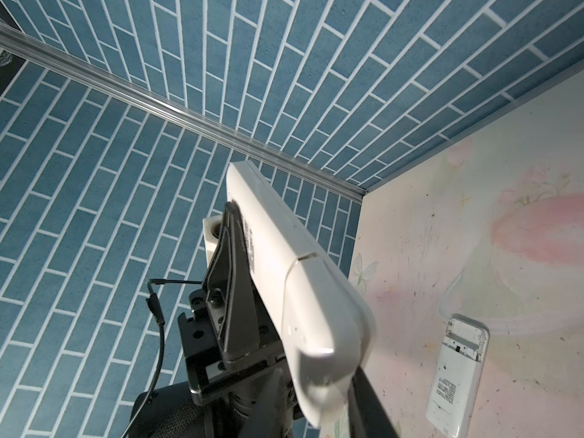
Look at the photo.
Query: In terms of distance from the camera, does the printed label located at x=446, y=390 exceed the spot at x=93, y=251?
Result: Nope.
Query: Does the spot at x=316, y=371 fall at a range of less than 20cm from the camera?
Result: Yep.
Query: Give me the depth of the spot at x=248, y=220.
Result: It's roughly 14.3cm from the lens.
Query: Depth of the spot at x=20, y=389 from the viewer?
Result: 51.0cm, roughly.
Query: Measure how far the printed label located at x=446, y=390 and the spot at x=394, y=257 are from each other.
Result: Around 25.0cm.
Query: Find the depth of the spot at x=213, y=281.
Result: 19.3cm or so.
